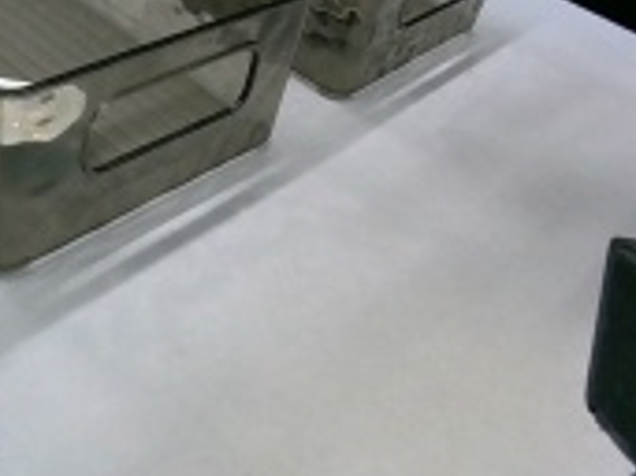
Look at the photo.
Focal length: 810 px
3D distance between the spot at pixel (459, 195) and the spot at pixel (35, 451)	22 cm
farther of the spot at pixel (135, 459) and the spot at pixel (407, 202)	The spot at pixel (407, 202)
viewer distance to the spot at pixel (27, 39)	37 cm
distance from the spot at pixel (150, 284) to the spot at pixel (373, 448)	9 cm
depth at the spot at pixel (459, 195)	37 cm
